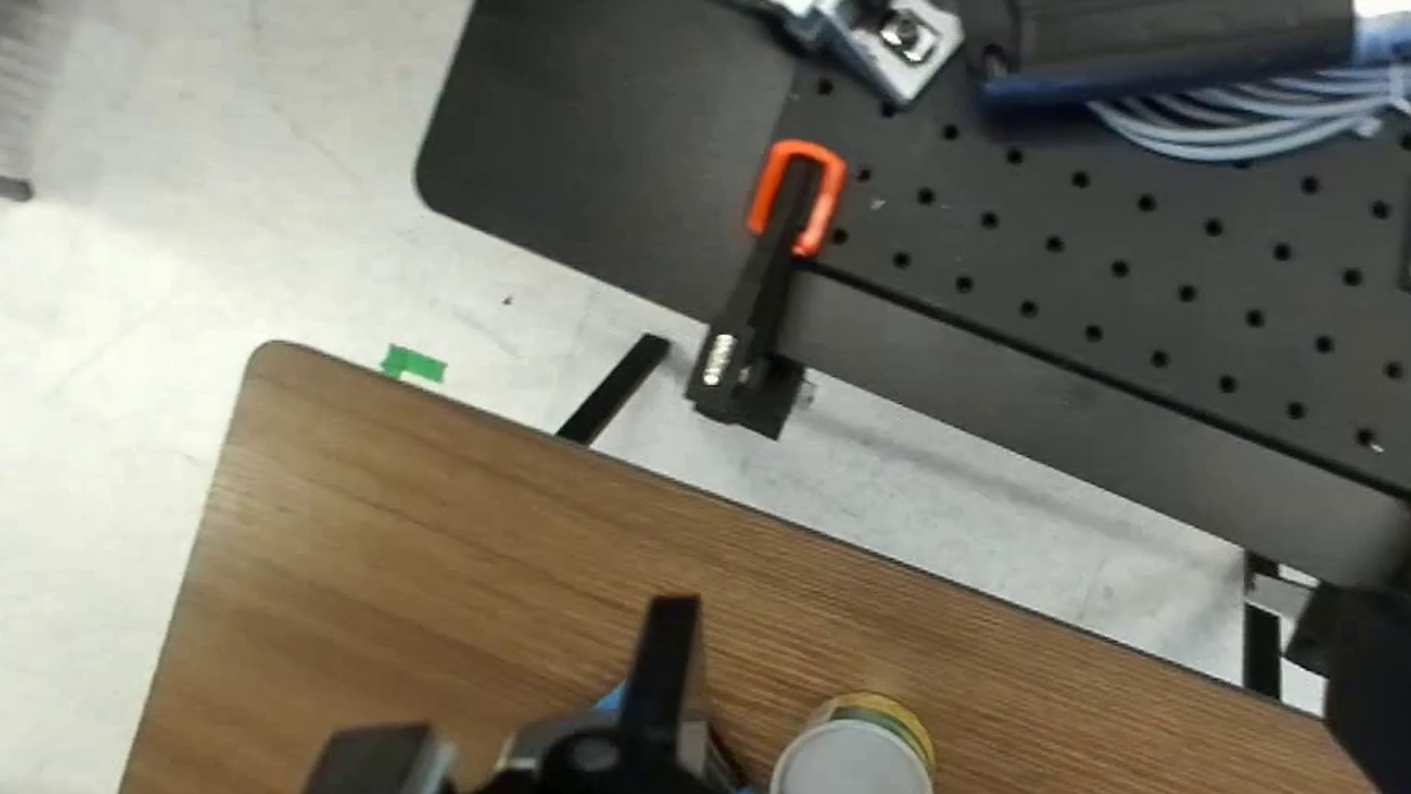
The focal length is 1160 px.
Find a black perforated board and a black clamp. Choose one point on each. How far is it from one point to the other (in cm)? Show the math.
Black perforated board: at (1195, 280), depth ≈ 42.4 cm
Black clamp: at (745, 382), depth ≈ 43.4 cm
Gap across the image ≈ 16.9 cm
Depth gap = 43.4 - 42.4 = 1.0 cm
Distance = sqrt(gap across the image^2 + depth gap^2) = sqrt(16.9^2 + 1.0^2) = 16.9 cm
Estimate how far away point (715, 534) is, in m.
0.532
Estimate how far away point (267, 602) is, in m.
0.566
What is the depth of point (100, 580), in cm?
142.6
